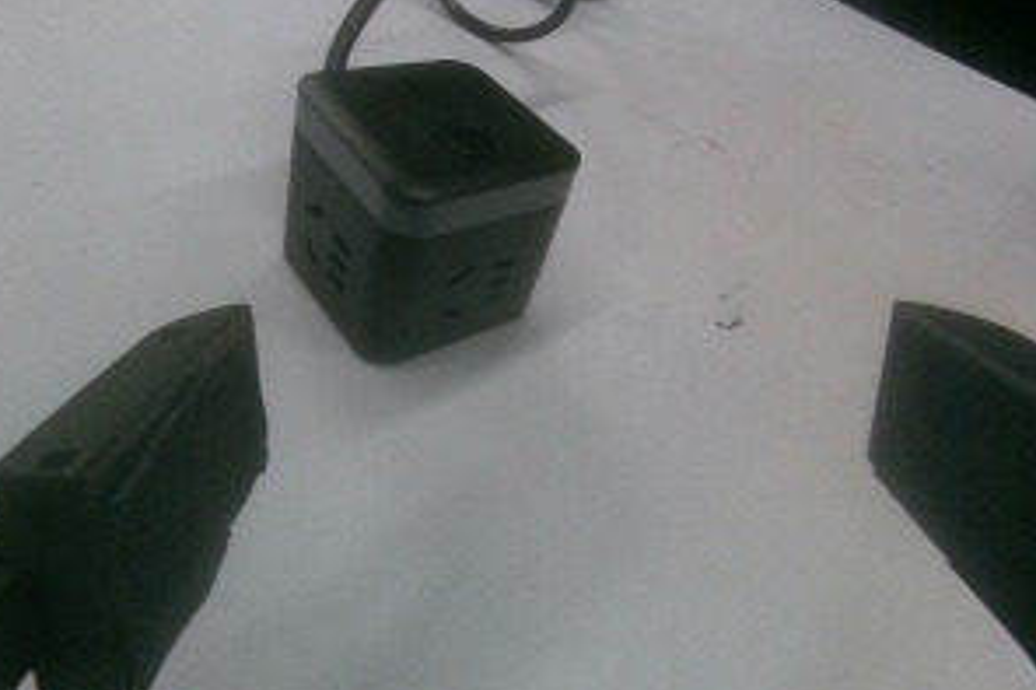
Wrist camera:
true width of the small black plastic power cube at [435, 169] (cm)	7
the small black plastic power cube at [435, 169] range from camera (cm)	18
